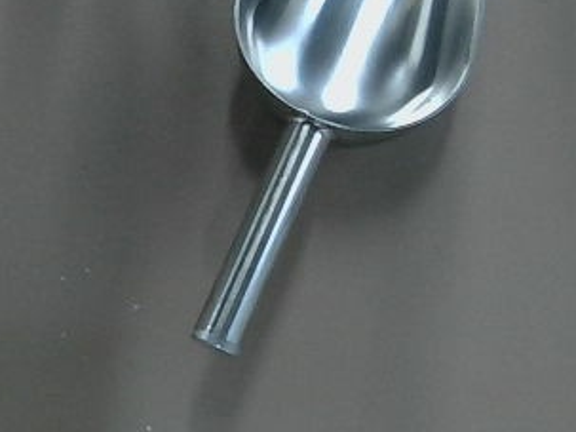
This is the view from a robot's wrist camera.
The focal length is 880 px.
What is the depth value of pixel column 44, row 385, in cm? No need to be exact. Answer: 36 cm
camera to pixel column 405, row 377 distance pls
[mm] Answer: 378 mm
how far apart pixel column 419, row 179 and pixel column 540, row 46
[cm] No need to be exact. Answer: 8 cm
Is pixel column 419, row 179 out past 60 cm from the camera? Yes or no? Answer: No
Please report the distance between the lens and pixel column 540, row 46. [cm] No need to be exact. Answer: 40 cm
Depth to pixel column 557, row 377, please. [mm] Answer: 385 mm
